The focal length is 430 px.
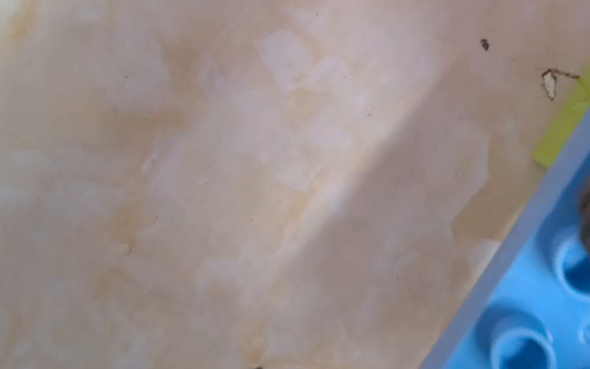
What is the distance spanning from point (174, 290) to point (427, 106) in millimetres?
97

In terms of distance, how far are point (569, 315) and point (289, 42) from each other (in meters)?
0.10

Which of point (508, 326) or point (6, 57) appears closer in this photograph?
point (508, 326)

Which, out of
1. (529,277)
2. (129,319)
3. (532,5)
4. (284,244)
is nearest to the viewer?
(529,277)

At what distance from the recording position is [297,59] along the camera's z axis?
5.21 inches

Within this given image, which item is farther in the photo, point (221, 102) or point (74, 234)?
point (74, 234)

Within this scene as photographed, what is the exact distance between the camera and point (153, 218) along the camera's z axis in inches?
6.18

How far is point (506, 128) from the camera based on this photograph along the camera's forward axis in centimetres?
11.0

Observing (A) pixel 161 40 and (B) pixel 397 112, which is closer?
(B) pixel 397 112

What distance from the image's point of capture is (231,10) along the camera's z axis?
13.9 cm

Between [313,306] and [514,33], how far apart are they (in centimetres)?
9.6

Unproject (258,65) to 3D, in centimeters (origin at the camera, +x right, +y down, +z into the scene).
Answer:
(-1.0, -3.4, 13.7)

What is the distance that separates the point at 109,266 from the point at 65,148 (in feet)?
0.13

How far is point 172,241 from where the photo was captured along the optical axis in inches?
6.11

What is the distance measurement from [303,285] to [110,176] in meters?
0.07

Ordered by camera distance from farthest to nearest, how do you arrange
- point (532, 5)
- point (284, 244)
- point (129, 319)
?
1. point (129, 319)
2. point (284, 244)
3. point (532, 5)

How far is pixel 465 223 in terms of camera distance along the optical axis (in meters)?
0.12

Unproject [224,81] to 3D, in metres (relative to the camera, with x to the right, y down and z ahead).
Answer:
(-0.020, -0.030, 0.142)

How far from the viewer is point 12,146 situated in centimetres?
17.5

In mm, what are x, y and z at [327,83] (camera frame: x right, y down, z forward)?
(10, -28, 129)

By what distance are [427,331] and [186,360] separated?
3.09 inches

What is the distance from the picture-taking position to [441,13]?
11.4 centimetres

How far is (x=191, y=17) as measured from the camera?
0.14 metres
